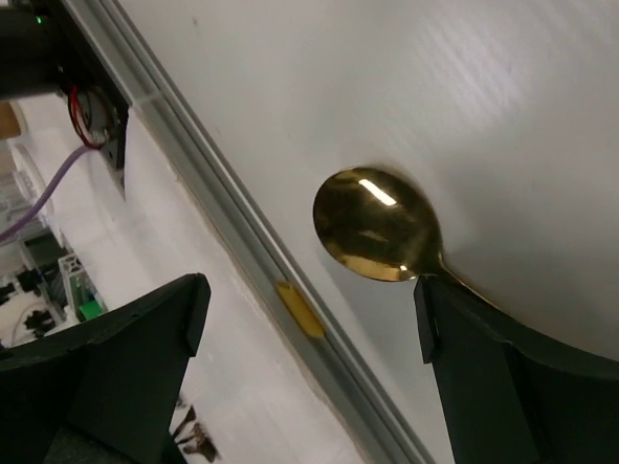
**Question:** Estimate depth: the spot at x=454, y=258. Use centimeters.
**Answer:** 13.4

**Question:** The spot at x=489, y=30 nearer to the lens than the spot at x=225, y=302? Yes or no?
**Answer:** Yes.

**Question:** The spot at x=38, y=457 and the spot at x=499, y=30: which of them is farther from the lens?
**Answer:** spot at x=499, y=30

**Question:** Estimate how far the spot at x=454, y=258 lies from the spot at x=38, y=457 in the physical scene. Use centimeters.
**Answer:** 11.7

